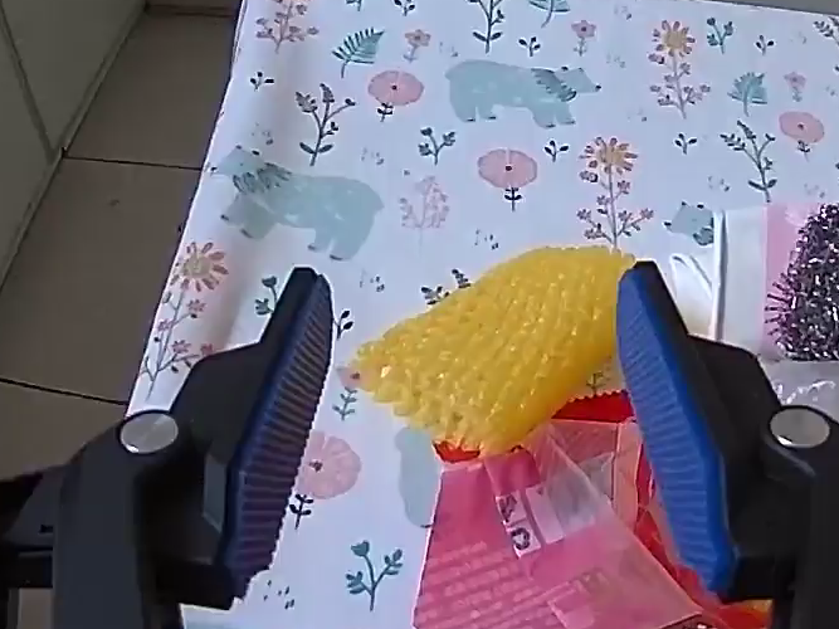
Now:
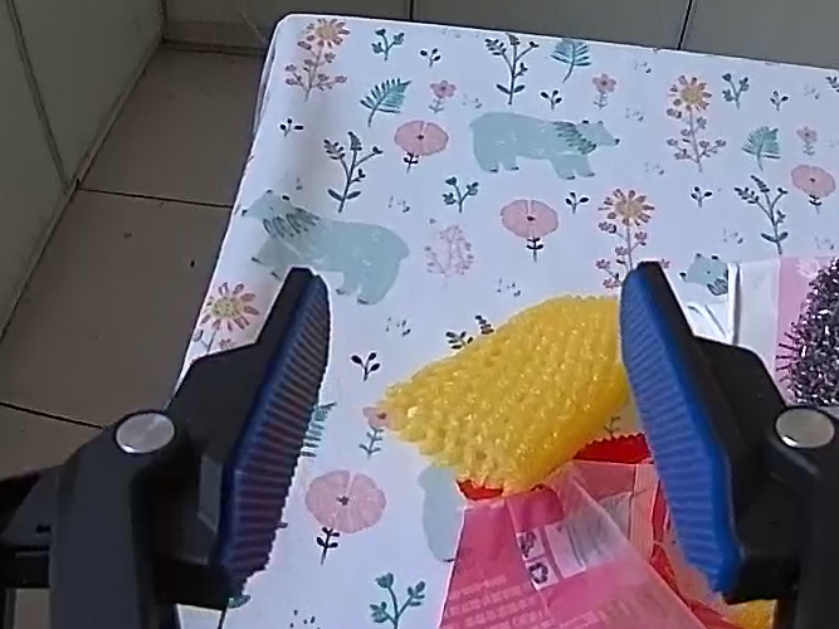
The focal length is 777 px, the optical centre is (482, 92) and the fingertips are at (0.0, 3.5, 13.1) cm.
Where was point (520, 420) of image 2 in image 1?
[495, 378]
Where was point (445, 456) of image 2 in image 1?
[421, 416]
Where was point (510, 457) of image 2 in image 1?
[485, 417]
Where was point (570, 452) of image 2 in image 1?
[548, 411]
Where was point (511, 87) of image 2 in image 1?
[487, 34]
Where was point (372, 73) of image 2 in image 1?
[345, 24]
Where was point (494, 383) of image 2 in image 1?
[469, 339]
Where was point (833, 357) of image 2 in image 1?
[824, 309]
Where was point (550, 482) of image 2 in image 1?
[527, 443]
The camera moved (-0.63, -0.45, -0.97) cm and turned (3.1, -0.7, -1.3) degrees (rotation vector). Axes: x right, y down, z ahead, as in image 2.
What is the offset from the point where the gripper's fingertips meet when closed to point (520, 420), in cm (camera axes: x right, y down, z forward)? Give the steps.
Same point in image 1: (495, 378)
Lens distortion: too large to triangulate
Depth ≈ 19.4 cm
Right of the camera ≈ 1.0 cm
Down from the camera ≈ 8.7 cm
Offset = (right, down, depth) − fingertips = (1.0, 8.7, 19.4) − (0.0, 3.5, 13.1) = (1.0, 5.2, 6.3) cm
Would the fingertips close on that exact spot? no
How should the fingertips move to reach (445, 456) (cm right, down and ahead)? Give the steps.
Same point in image 1: (421, 416)
Lens distortion: too large to triangulate
Depth ≈ 18.8 cm
Right of the camera ≈ -1.0 cm
Down from the camera ≈ 9.5 cm
Offset = (right, down, depth) − fingertips = (-1.0, 9.5, 18.8) − (0.0, 3.5, 13.1) = (-1.0, 6.0, 5.7) cm
Would the fingertips close on that exact spot? no
